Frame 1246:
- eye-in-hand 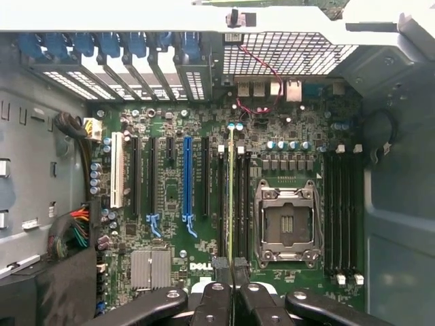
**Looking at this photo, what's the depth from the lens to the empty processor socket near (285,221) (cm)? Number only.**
31.3

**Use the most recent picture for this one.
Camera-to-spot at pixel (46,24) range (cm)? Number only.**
17.0

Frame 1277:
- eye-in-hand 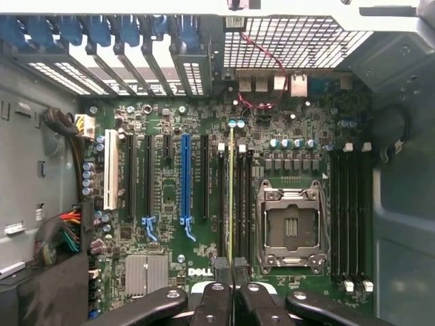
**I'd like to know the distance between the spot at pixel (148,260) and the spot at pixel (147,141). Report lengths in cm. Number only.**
12.9

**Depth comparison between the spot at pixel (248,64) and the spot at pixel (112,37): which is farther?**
spot at pixel (248,64)

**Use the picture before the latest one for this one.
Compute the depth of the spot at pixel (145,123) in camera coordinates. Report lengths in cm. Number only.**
32.0

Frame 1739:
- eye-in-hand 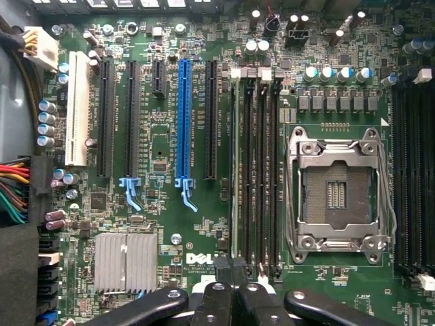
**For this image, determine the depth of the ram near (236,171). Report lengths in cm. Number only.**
18.0

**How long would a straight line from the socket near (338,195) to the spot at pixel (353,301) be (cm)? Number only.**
8.1

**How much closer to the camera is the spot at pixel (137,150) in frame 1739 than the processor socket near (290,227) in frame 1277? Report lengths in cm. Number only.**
8.8

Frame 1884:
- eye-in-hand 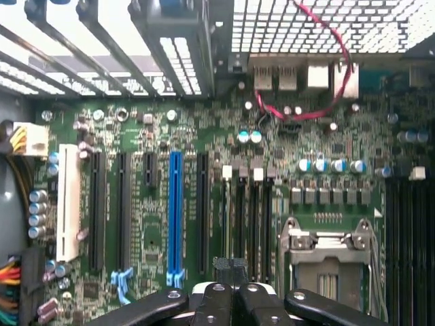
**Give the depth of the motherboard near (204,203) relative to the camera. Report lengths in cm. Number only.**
20.4

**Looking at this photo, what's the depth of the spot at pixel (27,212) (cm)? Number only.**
20.8

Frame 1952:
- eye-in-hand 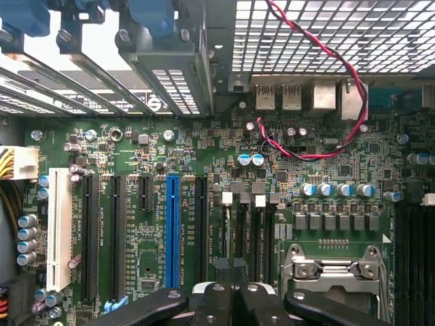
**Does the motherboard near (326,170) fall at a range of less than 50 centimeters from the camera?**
yes

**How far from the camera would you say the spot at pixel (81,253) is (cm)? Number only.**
19.1

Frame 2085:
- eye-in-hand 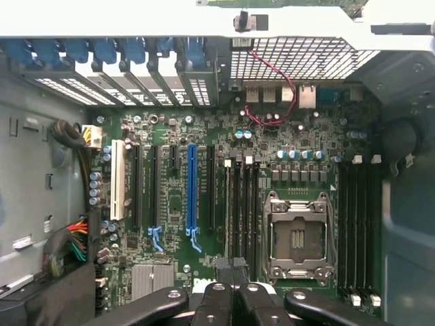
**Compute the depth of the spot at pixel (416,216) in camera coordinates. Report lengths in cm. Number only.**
24.5

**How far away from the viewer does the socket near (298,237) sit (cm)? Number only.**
29.1

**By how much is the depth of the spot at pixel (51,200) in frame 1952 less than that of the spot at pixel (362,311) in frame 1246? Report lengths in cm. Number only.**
12.6

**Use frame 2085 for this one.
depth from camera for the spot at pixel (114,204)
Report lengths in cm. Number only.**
28.7

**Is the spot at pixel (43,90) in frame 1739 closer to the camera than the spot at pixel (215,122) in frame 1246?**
yes

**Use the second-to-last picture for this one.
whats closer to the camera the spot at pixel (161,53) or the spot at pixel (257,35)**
spot at pixel (161,53)

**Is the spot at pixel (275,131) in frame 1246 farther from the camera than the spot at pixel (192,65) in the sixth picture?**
yes

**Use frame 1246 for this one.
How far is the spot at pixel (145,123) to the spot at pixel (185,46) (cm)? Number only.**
14.1

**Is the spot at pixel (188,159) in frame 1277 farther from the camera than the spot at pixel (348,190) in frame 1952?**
yes

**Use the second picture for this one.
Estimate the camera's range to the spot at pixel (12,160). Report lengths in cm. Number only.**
20.7

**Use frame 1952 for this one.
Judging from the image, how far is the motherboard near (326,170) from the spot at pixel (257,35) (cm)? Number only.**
11.7

